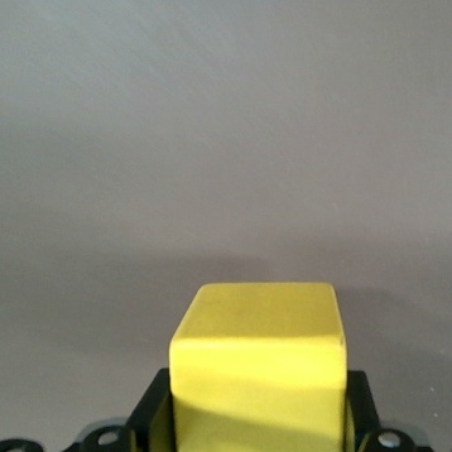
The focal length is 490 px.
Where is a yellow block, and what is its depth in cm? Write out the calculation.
Location: (259, 351)
Endpoints: (172, 386), (345, 386)
Apparent size = 345 - 172 = 173 px
True size: about 4.9 cm
Distance = focal length * true size / apparent size = 490 * 4.9 / 173 = 13.9 cm
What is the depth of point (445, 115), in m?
0.219
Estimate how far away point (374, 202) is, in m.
0.227
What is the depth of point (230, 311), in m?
0.160
